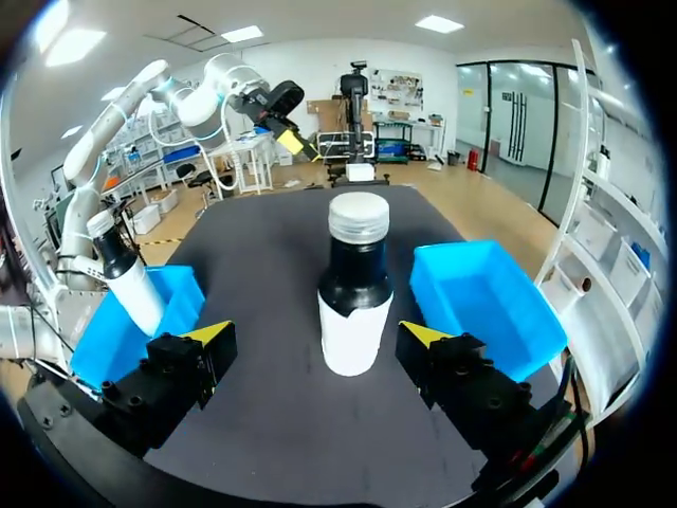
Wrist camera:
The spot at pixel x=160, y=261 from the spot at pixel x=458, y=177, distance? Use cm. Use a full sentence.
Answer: Taking depth into account, the spot at pixel x=160, y=261 and the spot at pixel x=458, y=177 are 420 centimetres apart.
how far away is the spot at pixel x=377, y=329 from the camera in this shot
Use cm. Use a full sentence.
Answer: In this image, the depth of the spot at pixel x=377, y=329 is roughly 18 centimetres.
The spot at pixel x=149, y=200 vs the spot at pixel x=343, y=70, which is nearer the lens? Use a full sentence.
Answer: Of the spot at pixel x=149, y=200 and the spot at pixel x=343, y=70, the one in front from the camera's view is the spot at pixel x=149, y=200.
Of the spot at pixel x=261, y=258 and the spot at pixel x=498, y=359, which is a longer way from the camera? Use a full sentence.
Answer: Depth comparison of the spot at pixel x=261, y=258 and the spot at pixel x=498, y=359: the farther is the spot at pixel x=261, y=258.
